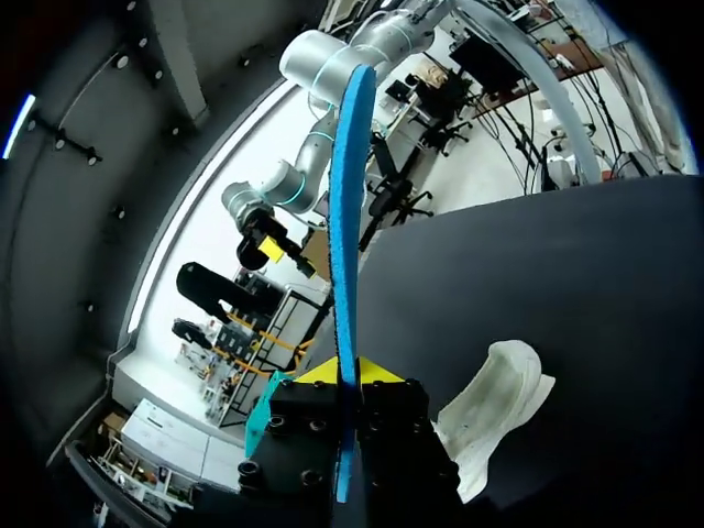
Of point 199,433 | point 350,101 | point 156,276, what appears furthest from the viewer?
point 156,276

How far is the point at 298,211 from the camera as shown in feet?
2.061

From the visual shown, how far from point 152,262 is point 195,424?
228.0 cm

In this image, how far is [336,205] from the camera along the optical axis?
0.076 meters

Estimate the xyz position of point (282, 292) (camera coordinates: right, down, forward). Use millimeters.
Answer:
(-824, 270, 2747)

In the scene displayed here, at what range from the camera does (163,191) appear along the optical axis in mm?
2254

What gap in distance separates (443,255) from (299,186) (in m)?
0.417

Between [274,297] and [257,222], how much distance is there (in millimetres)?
2473

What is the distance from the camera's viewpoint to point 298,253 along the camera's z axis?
1.524 feet

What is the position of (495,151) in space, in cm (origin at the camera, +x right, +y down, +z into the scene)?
(147.0, -119.7, 178.0)

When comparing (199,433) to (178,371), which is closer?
(199,433)

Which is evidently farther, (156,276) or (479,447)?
(156,276)

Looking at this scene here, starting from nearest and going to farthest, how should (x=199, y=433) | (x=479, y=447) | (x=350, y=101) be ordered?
(x=350, y=101) → (x=479, y=447) → (x=199, y=433)

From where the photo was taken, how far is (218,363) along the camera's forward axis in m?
2.848

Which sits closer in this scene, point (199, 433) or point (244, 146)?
point (199, 433)

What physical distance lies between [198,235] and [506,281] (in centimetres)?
345.7

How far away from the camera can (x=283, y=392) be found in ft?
0.251

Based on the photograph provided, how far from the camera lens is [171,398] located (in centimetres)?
218.7

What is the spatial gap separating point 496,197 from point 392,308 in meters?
1.568

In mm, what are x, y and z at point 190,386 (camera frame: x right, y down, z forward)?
(-2534, 1863, 2719)

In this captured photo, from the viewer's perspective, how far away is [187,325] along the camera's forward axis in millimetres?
2135

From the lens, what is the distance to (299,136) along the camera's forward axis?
3.131m

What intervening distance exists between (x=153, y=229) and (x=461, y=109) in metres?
5.021
